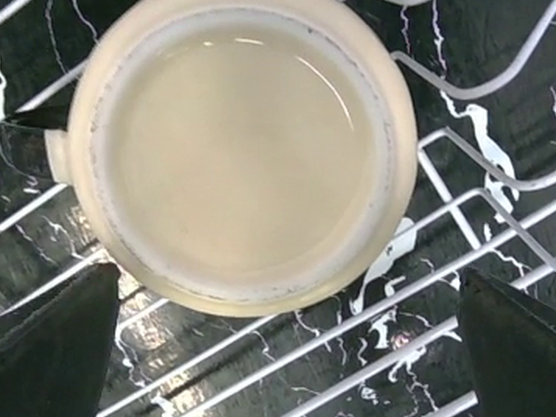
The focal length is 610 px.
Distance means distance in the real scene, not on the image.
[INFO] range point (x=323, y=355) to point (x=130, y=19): 7.3 inches.
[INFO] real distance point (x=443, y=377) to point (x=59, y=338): 8.2 inches.
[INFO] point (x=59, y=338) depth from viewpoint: 4.5 inches.
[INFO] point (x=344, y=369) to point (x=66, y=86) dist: 6.7 inches.
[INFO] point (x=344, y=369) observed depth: 10.9 inches.
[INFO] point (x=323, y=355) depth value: 10.8 inches.
